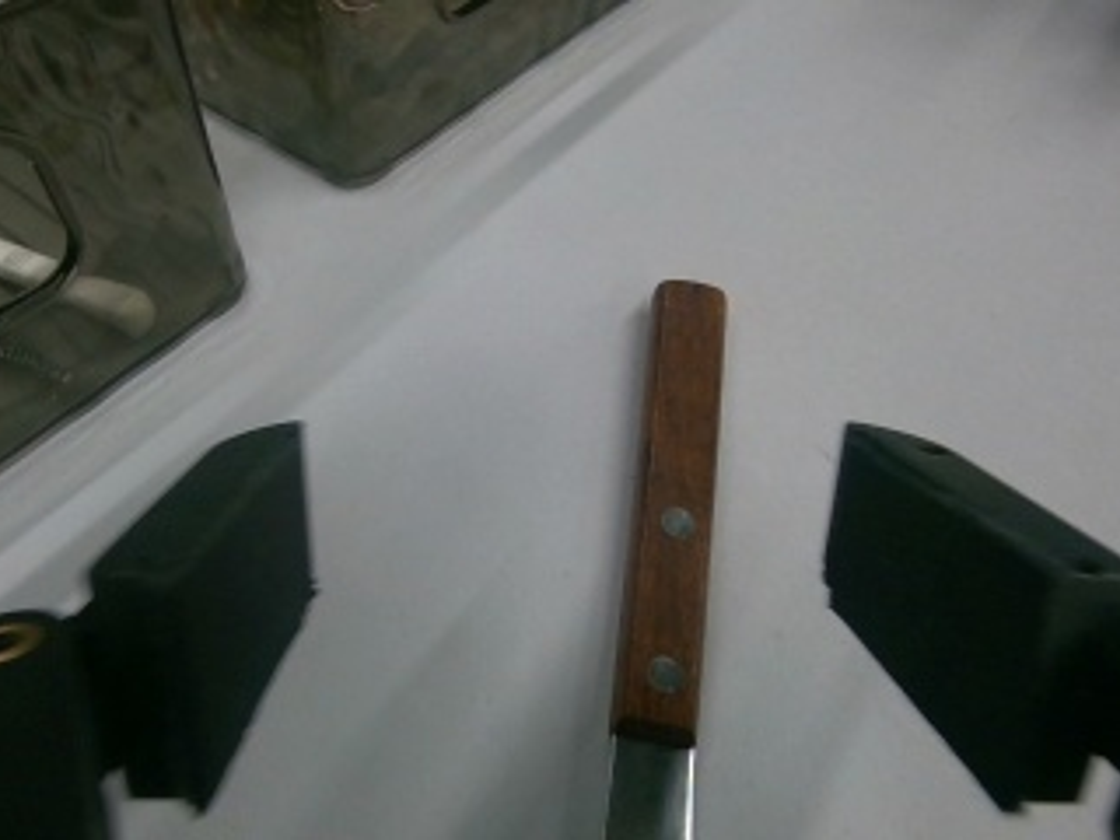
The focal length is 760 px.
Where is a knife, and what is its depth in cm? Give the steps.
Position in the image: (663, 617)
Edges: (630, 558), (703, 563)
Span in pixels = sqrt((703 - 630)**2 + (563 - 558)**2) = 73 px
Actual span ~ 1.3 cm
Depth = focal length * actual span / span in pixels = 760 * 1.3 / 73 = 13.5 cm
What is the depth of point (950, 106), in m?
0.234
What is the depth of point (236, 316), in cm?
17.5
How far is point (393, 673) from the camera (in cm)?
13.1
